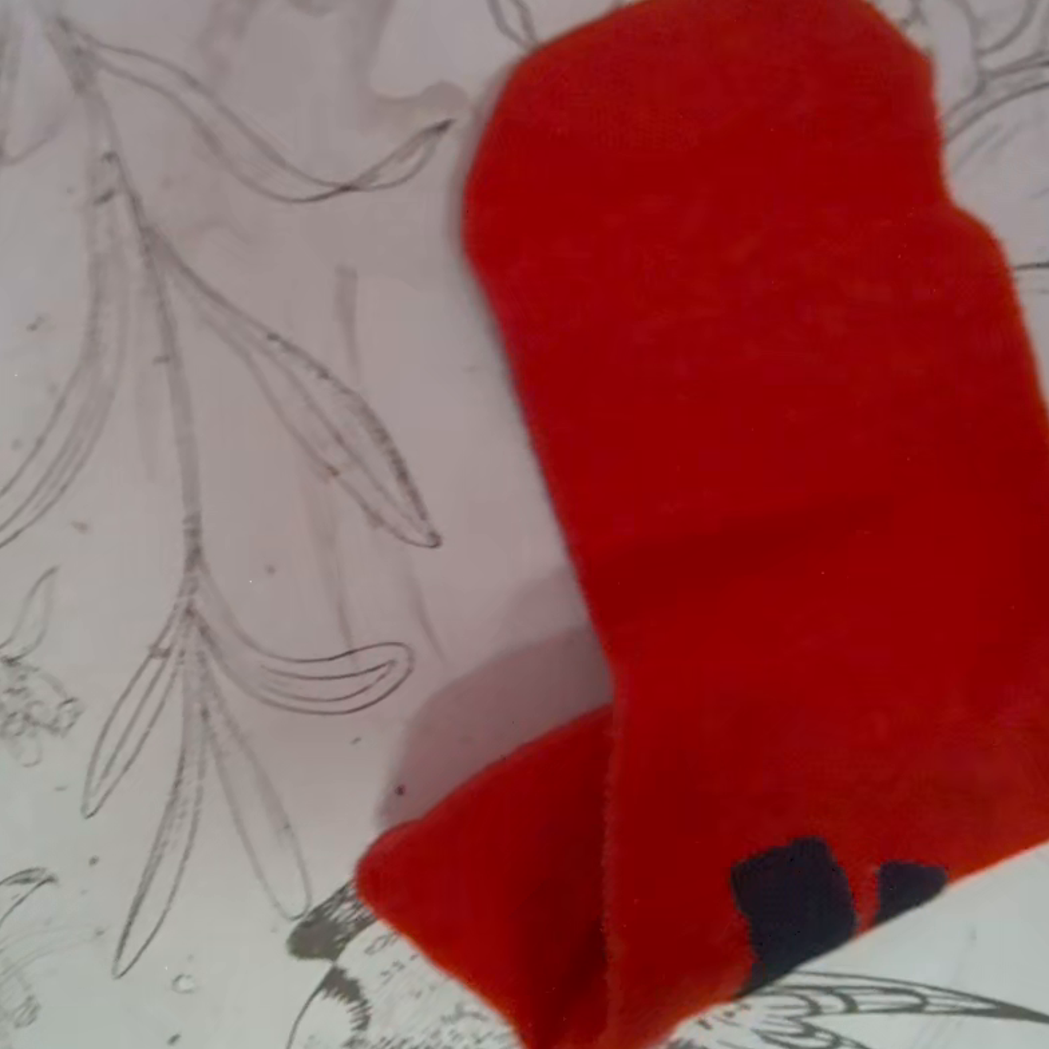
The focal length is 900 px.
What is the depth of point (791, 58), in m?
0.15
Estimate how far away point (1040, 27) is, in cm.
15.1
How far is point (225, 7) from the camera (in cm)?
17.0
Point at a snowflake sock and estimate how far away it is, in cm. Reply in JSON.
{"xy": [875, 661], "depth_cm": 12.8}
